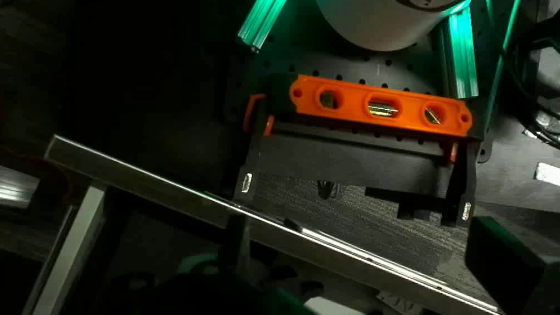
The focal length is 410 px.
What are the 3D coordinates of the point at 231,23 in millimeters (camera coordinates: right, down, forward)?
(-49, -135, 418)

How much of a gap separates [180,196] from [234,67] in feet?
0.556

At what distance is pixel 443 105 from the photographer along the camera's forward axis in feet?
1.392

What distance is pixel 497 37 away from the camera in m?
0.436

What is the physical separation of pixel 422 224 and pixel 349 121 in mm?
1026

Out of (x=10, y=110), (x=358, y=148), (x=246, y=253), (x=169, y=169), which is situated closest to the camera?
(x=246, y=253)

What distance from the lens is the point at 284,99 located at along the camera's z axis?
39.3cm

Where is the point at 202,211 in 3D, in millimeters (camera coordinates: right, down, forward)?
(-56, 39, 295)

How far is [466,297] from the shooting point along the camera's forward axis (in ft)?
1.119

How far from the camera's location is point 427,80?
0.446 meters

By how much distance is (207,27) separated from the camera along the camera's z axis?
1.360 ft

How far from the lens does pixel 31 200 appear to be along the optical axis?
1055mm

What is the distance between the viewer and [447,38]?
0.427m

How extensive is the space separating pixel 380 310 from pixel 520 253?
11.70 inches

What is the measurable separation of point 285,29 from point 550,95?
31.9 cm

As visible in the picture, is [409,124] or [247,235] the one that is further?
[409,124]

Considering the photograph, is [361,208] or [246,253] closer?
[246,253]

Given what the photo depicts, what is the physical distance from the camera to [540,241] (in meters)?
1.436

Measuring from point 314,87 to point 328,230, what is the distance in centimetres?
90.7

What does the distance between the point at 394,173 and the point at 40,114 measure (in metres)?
0.990

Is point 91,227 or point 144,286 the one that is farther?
point 91,227

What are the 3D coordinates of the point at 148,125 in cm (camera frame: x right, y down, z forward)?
(-12.9, -3.1, 40.4)

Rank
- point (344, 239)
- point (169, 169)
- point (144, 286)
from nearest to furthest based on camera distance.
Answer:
1. point (144, 286)
2. point (169, 169)
3. point (344, 239)
